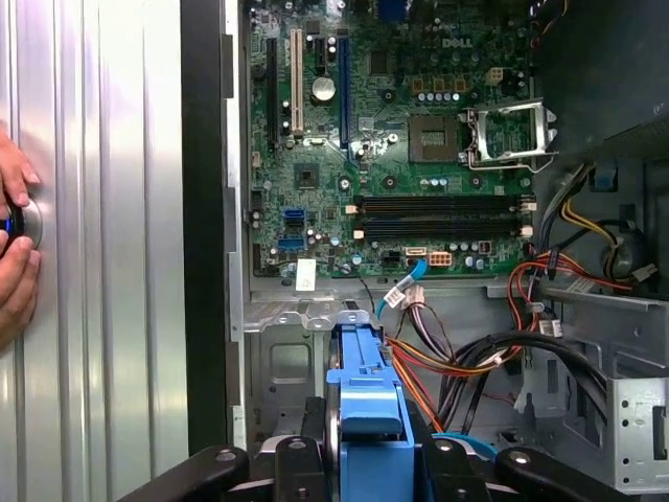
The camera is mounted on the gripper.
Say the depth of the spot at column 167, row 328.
Approximately 37.4 cm.
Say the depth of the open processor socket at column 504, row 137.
Approximately 36.2 cm.
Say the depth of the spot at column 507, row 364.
Approximately 37.4 cm.
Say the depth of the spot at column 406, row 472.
Approximately 11.4 cm.
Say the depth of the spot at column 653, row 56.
Approximately 23.6 cm.
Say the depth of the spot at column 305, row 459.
Approximately 10.1 cm.
